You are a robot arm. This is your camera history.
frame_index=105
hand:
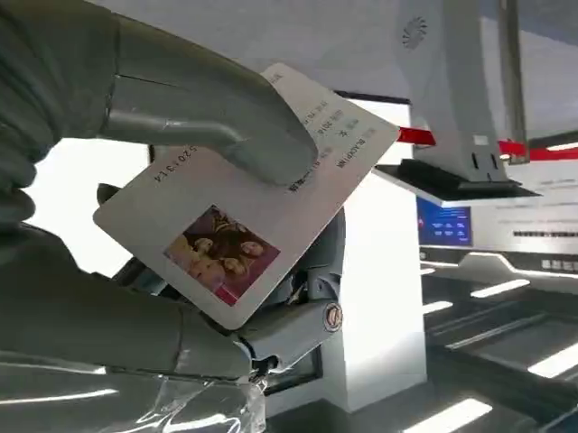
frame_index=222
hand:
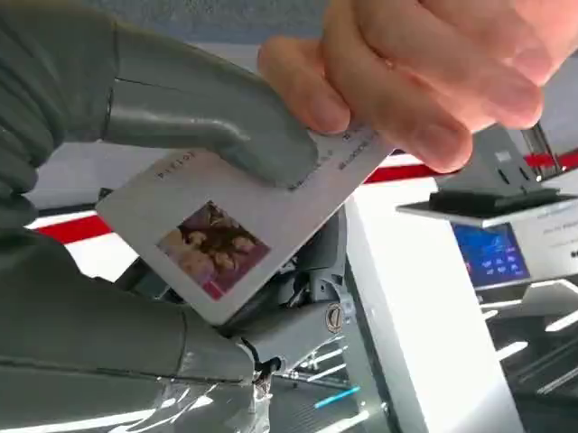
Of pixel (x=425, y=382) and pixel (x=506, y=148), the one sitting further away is pixel (x=425, y=382).
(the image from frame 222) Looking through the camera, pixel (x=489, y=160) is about 1.059 m away.
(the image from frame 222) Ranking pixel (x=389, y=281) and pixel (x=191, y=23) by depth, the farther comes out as pixel (x=389, y=281).
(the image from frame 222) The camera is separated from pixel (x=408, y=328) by 2.817 m.
